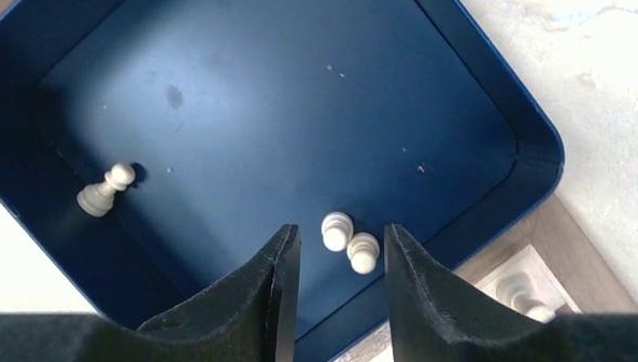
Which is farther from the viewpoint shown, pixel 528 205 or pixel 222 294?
pixel 528 205

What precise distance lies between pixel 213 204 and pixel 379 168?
3.36 inches

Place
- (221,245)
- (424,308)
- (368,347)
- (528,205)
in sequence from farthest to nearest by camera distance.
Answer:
(221,245) > (368,347) > (528,205) > (424,308)

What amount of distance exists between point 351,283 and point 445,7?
0.451 feet

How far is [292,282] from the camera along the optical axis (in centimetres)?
11.6

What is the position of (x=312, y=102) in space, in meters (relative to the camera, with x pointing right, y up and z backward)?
(-0.003, 0.038, -0.229)

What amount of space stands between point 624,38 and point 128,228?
0.864 feet

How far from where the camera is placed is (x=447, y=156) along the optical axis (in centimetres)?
22.7

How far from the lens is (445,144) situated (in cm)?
22.6

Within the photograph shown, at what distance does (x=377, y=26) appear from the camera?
0.221 m

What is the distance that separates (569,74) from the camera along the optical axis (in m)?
0.219

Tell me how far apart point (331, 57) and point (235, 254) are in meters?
0.110

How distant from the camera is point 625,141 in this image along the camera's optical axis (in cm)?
22.2

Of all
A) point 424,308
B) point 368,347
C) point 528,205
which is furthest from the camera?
point 368,347

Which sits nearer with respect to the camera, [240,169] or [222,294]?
[222,294]

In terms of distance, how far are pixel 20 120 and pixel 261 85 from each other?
0.115 m

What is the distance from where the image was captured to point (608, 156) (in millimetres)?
223

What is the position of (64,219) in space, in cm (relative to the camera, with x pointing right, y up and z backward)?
(-11.3, -1.7, -21.3)

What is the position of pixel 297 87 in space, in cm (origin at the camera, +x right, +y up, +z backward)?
(-1.0, 4.5, -22.9)

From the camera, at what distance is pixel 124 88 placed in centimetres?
23.5

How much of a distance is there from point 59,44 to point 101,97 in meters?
0.029

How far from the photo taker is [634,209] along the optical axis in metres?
0.226

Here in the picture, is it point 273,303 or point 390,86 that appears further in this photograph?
point 390,86
